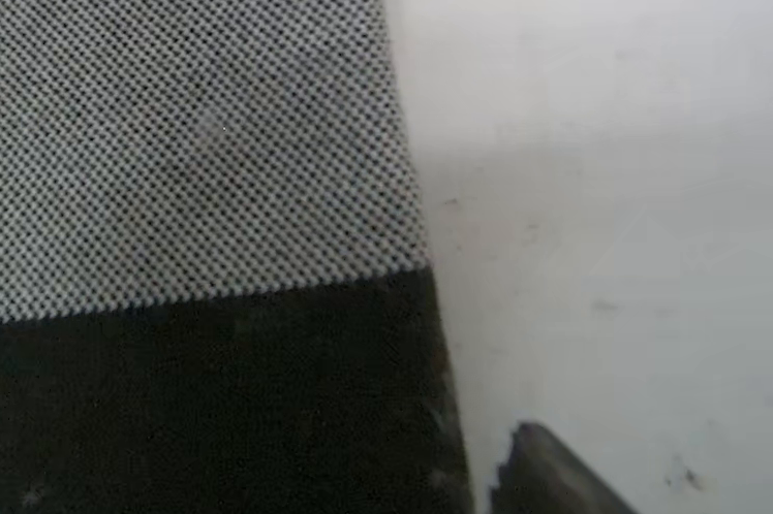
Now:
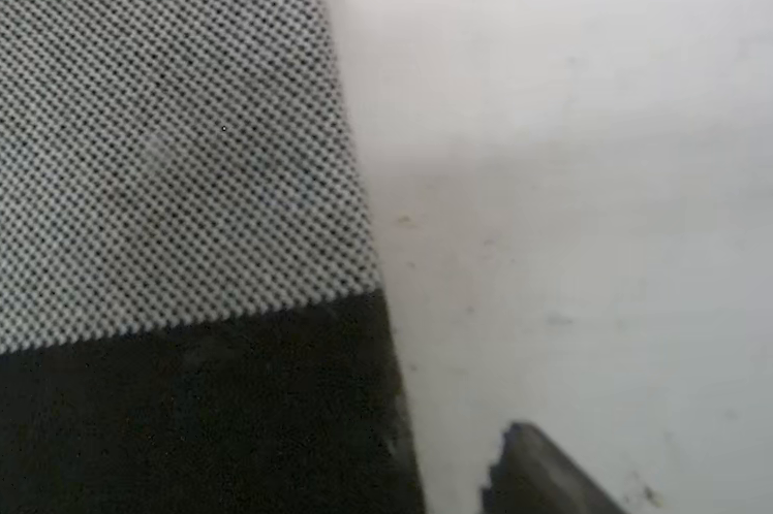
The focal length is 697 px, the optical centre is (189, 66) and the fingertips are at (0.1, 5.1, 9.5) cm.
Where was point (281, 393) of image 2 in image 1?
[331, 364]
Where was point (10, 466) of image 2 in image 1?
[60, 425]
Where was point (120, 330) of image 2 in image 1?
[171, 298]
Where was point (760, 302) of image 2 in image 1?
out of view
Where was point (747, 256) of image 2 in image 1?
out of view
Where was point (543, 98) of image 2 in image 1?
[590, 89]
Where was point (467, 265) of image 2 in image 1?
[513, 249]
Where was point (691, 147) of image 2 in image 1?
[738, 141]
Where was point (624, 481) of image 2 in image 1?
[663, 466]
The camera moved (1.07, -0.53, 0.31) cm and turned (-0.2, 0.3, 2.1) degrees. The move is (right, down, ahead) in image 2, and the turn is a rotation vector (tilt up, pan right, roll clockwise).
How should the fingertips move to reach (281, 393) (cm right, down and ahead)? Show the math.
In image 1: (331, 364)
Lens distortion: small
Corrected for the turn = (331, 364) rotated by (0.2, -0.3, -2.1) degrees = (338, 355)
Shift in x = 338 - 281 = 57 px
Pixels from centre = 338 - 189 = 149 px
Depth = (focal length · move right - pixels from centre · move ahead) / shift = (697 · 1.07 - 149 · 0.31) / 57 = (745.79 - 46.19) / 57 = 699.6 / 57 = 12.3 cm
Right of the camera ≈ 1.6 cm
Down from the camera ≈ 5.4 cm
Offset = (right, down, depth) - fingertips = (1.6, 5.4, 12.3) - (0.1, 5.1, 9.5) = (1.5, 0.3, 2.8) cm
Between the fingers? no
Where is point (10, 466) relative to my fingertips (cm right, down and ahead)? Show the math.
In image 1: (60, 425)
Lens distortion: small
Corrected for the turn = (60, 425) rotated by (0.2, -0.3, -2.1) degrees = (70, 427)
Shift in x = 70 - 10 = 60 px
Pixels from centre = 70 - 189 = -119 px
Depth = (focal length · move right - pixels from centre · move ahead) / shift = (697 · 1.07 - (-119) · 0.31) / 60 = (745.79 - (-36.89)) / 60 = 782.68 / 60 = 13.0 cm
Right of the camera ≈ -3.4 cm
Down from the camera ≈ 6.9 cm
Offset = (right, down, depth) - fingertips = (-3.4, 6.9, 13.0) - (0.1, 5.1, 9.5) = (-3.5, 1.8, 3.5) cm
Between the fingers? no
